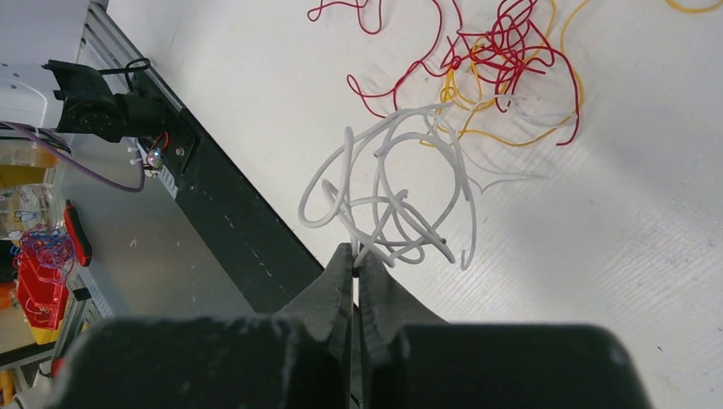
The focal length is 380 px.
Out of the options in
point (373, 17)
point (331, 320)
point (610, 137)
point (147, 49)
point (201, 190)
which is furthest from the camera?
point (147, 49)

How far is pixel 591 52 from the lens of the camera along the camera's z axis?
11.21 inches

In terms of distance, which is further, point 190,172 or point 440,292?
point 190,172

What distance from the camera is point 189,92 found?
549 millimetres

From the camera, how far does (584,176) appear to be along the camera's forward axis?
0.293m

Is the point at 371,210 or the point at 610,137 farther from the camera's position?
the point at 371,210

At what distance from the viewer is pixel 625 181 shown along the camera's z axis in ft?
0.917

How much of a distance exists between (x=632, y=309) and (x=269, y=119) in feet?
1.359

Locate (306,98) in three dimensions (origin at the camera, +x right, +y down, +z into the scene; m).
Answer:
(-0.063, -0.122, 0.433)

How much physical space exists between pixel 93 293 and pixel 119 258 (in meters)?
0.154

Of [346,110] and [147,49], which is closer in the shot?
[346,110]

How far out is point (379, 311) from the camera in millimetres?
81

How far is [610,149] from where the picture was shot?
0.929 ft

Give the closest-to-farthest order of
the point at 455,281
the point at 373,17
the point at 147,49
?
the point at 455,281 < the point at 373,17 < the point at 147,49

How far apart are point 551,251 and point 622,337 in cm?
8.1

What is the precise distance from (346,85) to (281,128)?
0.105m

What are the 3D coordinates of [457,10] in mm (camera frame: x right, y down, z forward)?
(86, -174, 336)

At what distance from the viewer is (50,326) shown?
1.253m

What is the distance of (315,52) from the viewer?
16.59 inches

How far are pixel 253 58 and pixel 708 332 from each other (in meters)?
0.515

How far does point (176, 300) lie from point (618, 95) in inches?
25.29

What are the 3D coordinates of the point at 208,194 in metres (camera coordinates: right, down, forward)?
(-0.222, -0.015, 0.542)

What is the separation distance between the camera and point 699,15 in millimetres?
252
